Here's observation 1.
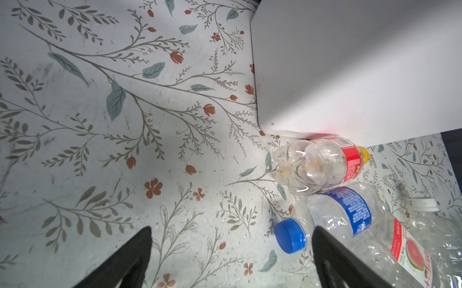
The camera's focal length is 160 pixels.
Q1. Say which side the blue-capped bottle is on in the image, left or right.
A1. right

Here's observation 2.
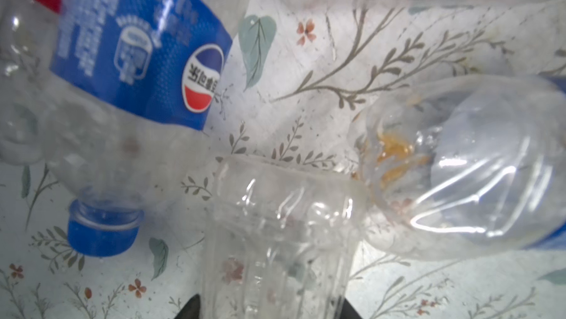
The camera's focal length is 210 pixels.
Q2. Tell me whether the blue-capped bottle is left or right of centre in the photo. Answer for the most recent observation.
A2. left

